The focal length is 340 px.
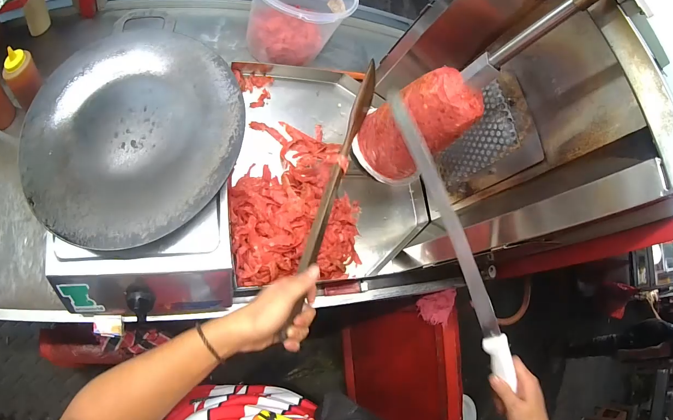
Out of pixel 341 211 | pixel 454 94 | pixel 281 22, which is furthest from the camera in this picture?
pixel 281 22

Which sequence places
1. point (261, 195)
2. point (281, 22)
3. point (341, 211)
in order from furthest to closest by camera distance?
point (281, 22), point (341, 211), point (261, 195)

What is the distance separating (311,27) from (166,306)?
64.8 cm

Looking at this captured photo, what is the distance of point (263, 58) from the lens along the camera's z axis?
659 mm

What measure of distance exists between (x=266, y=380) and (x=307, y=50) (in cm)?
133.2

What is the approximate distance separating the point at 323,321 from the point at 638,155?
165.0 cm

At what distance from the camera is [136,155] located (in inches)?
14.94

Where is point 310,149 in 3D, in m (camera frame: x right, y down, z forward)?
(-0.046, -0.108, 0.595)

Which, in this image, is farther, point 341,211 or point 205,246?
point 341,211

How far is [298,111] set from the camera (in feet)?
2.043

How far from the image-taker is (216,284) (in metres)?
0.558

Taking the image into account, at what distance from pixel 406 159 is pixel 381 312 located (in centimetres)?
72.9

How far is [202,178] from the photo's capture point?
15.48 inches

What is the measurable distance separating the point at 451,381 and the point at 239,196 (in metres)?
0.605

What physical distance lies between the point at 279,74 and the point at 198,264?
414 mm

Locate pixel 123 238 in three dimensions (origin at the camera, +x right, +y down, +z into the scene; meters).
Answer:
(-0.249, 0.029, 0.333)

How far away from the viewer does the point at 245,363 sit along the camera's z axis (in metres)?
1.292

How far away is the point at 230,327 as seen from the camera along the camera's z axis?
0.338 meters

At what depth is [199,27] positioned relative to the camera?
0.624 meters

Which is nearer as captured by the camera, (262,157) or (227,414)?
(227,414)

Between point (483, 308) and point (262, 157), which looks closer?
point (483, 308)

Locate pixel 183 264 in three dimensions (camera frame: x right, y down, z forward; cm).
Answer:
(-20.4, 6.9, 40.7)

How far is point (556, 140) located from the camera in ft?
1.193
